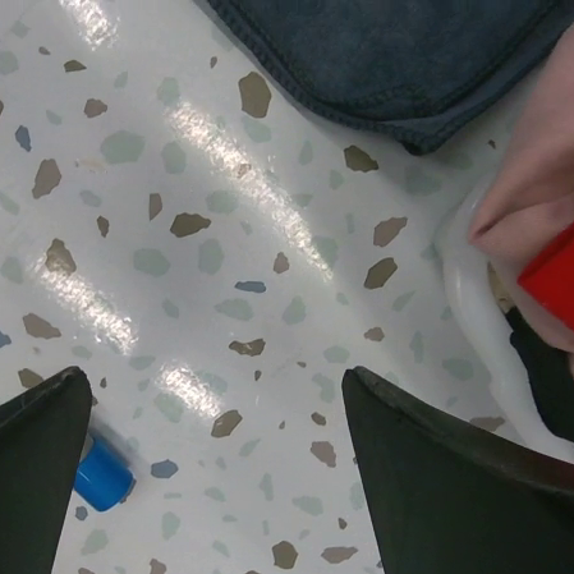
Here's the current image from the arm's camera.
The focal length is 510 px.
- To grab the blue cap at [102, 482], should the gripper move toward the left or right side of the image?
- left
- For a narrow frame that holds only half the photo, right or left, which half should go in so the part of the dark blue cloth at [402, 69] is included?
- right
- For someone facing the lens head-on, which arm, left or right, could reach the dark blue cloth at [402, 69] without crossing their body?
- left
